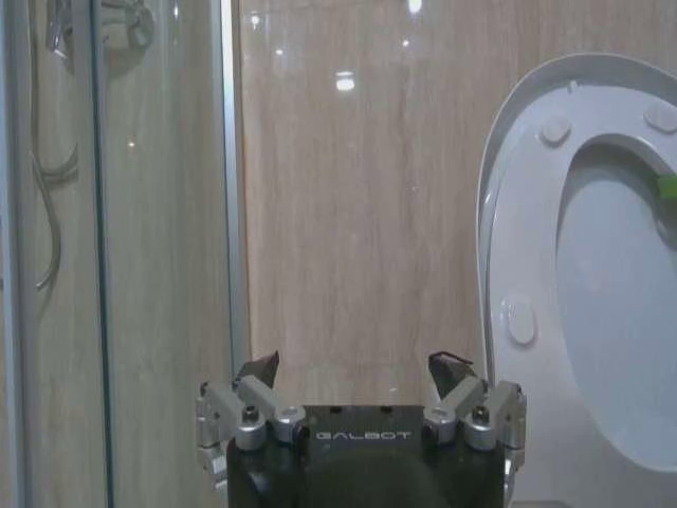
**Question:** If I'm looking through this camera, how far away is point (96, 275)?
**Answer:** 391 mm, roughly.

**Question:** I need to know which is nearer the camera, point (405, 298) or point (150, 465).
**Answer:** Pretty sure it's point (150, 465).

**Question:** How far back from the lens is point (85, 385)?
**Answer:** Somewhere near 383 mm.

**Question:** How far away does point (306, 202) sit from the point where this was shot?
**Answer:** 737 mm or so.

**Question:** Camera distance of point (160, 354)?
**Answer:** Approximately 539 mm.

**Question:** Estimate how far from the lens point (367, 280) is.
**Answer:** Somewhere near 710 mm.

